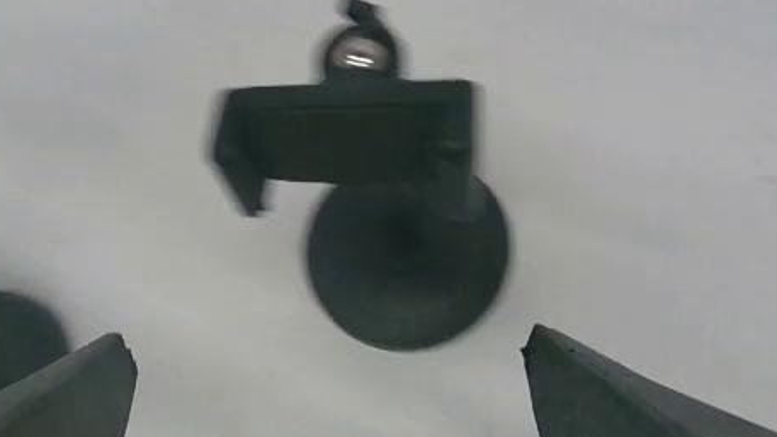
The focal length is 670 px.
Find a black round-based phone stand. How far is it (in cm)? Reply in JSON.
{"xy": [403, 281], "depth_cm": 34.2}
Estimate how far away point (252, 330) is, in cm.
36.7
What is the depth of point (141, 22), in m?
0.450
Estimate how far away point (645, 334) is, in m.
0.328
